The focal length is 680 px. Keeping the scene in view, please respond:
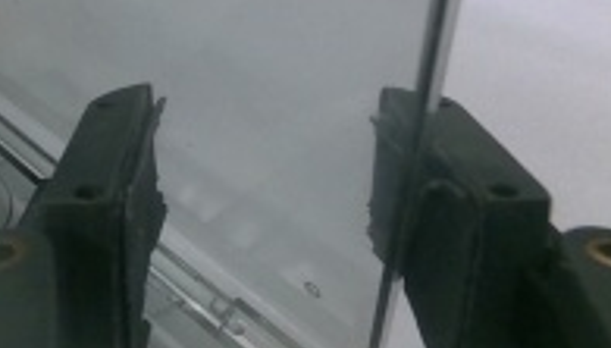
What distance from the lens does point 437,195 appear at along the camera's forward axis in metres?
0.081

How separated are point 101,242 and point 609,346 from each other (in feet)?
0.159

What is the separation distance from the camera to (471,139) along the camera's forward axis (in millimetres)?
85

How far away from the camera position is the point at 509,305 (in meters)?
0.080

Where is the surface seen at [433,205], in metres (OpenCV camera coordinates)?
(0.014, 0.003, 0.082)

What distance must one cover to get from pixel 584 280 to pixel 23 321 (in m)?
0.051

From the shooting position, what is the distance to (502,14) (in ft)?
0.794

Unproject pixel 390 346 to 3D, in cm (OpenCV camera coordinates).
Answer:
(2.0, 4.2, 17.7)

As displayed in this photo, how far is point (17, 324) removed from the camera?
0.186 ft

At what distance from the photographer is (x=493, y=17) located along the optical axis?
242mm

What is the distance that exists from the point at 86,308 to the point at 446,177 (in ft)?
0.141

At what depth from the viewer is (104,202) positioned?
0.236 ft

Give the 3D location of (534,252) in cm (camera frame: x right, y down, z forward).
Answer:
(2.4, 0.8, 7.7)

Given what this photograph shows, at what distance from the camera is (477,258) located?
76mm

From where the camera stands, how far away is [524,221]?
0.075 meters
